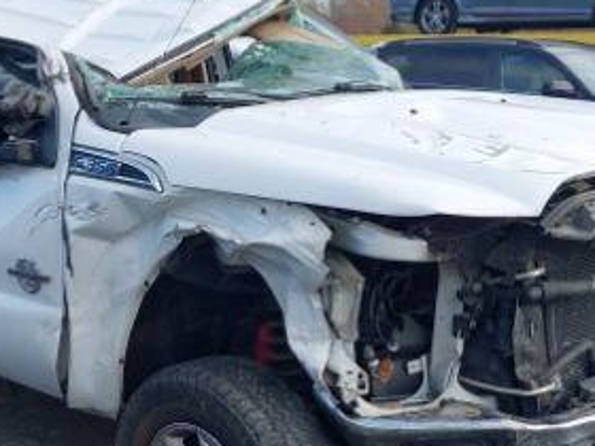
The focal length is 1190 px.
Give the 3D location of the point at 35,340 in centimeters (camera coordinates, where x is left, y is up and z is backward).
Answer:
(92, -41, -410)

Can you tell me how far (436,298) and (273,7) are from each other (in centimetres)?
214

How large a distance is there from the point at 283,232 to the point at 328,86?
5.05 feet

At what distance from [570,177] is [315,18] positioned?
2.46 m

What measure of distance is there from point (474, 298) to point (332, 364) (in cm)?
42

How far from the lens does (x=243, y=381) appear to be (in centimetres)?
351

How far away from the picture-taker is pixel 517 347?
3.27 m

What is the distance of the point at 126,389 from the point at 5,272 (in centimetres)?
60

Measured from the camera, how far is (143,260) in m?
3.75

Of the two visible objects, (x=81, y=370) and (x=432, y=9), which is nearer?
(x=81, y=370)

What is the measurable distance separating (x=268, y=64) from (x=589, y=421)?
2167 mm

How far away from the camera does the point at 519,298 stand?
3.25 metres

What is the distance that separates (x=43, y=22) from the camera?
15.2 feet

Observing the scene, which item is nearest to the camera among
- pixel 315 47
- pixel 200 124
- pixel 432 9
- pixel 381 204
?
pixel 381 204

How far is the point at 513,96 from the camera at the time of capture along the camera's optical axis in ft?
16.0

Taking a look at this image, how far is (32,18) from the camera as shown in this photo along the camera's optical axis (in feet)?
15.5

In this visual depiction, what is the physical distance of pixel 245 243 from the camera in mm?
3391

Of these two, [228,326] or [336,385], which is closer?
[336,385]

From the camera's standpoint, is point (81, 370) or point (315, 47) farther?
point (315, 47)

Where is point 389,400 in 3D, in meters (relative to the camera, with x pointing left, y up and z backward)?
(-0.26, -0.50, -3.39)

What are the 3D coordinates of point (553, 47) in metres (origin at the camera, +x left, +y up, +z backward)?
(-2.27, 1.56, -11.17)

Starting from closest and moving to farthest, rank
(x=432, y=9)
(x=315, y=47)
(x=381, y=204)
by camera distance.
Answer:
(x=381, y=204), (x=315, y=47), (x=432, y=9)

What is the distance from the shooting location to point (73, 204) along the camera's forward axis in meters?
3.90
